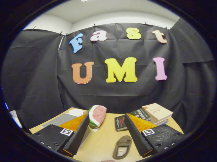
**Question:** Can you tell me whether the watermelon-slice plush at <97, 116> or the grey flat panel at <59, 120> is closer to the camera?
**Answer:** The grey flat panel is the nearer one.

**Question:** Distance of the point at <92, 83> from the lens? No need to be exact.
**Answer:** About 88 cm from the camera.

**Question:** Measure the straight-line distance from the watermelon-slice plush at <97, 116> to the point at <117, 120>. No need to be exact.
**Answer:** Around 17 cm.

